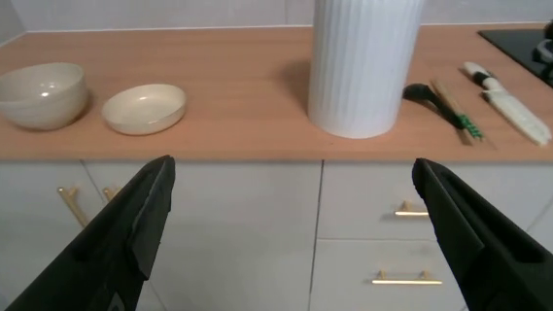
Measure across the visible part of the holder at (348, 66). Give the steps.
Actual span ≈ 12.7 cm
Opposite edges: (311, 64), (407, 70)
Span in the image = √((407 - 311)² + (70 - 64)²) = 96 px
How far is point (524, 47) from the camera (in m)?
0.697
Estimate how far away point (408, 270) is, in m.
0.695
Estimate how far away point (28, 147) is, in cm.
48.4
